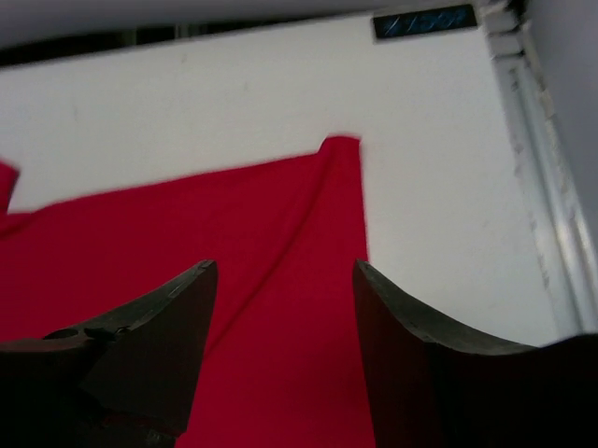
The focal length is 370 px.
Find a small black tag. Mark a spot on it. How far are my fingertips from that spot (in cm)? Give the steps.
Where the fingertips would meet: pixel (283, 270), depth ≈ 14.9 cm
Small black tag: pixel (451, 18), depth ≈ 39.2 cm
Forward = object depth - fingertip depth = 39.2 - 14.9 = 24.3 cm
Right of the fingertips ≈ 17.1 cm
Down from the fingertips ≈ -24.6 cm
Straight-line distance = sqrt(forward^2 + right^2 + down^2) = sqrt(24.3^2 + 17.1^2 + (-24.6)^2) = 38.6 cm
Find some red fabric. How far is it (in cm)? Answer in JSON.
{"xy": [281, 226], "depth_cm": 35.3}
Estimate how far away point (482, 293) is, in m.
0.329
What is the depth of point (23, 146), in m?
0.406
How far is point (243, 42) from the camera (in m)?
0.409
